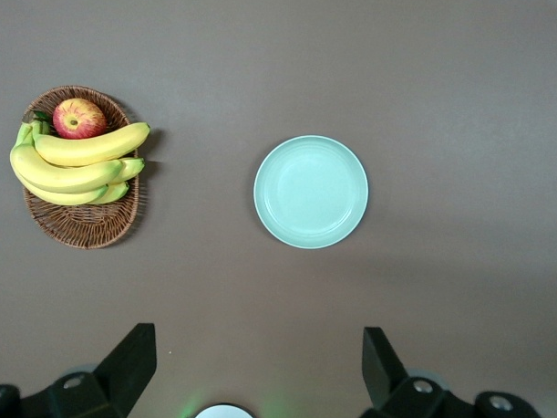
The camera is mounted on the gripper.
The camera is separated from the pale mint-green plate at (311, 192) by 63.7 cm.
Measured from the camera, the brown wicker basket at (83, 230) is 64.9 cm away.
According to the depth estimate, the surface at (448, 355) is 68.2 cm from the camera.
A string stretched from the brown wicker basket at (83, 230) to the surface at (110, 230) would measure 5.4 cm.
